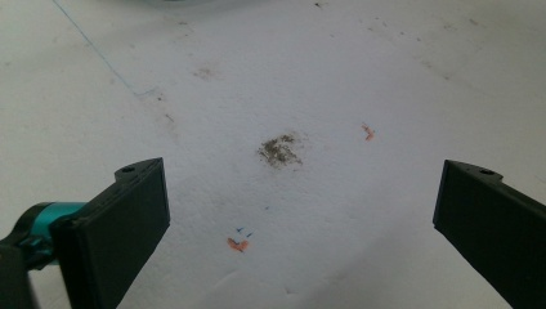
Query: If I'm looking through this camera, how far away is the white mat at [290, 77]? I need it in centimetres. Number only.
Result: 18
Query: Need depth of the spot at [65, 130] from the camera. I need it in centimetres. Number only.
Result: 14
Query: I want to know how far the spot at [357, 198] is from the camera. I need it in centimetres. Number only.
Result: 14
